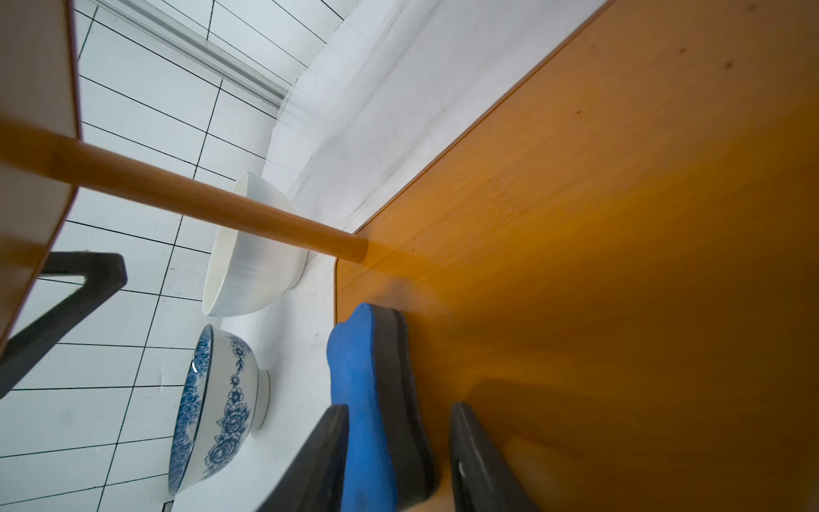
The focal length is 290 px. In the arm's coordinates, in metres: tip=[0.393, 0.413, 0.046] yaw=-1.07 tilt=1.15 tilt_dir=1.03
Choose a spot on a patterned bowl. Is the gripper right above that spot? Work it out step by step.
Patterned bowl: at (226, 393)
Spot straight below the gripper: (440, 418)
Gap right in the image ~ -0.182 m
Gap up in the image ~ 0.009 m
Image right, in the arm's axes = (cos(yaw), sin(yaw)) = (cos(-1.07), sin(-1.07)) = (0.480, -0.877)
Image up, in the arm's axes = (-sin(yaw), cos(yaw)) = (0.877, 0.480)
Move = gap right * image right + gap up * image up = -0.182 * (0.480, -0.877) + 0.009 * (0.877, 0.480) = (-0.079, 0.164) m
New position = tip + move = (0.393, 0.413) + (-0.079, 0.164) = (0.314, 0.577) m
Length of the move = sqrt((-0.079)**2 + 0.164**2) = 0.182 m
Lined up (within 0.02 m)? 0.182 >= 0.02, so no
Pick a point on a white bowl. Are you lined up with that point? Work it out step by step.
White bowl: at (254, 267)
Spot straight below the gripper: (440, 418)
Gap right in the image ~ -0.140 m
Gap up in the image ~ 0.089 m
Image right, in the arm's axes = (cos(yaw), sin(yaw)) = (cos(-1.07), sin(-1.07)) = (0.480, -0.877)
Image up, in the arm's axes = (-sin(yaw), cos(yaw)) = (0.877, 0.480)
Move = gap right * image right + gap up * image up = -0.140 * (0.480, -0.877) + 0.089 * (0.877, 0.480) = (0.011, 0.166) m
New position = tip + move = (0.393, 0.413) + (0.011, 0.166) = (0.404, 0.579) m
Length of the move = sqrt(0.011**2 + 0.166**2) = 0.166 m
Lined up (within 0.02 m)? 0.166 >= 0.02, so no
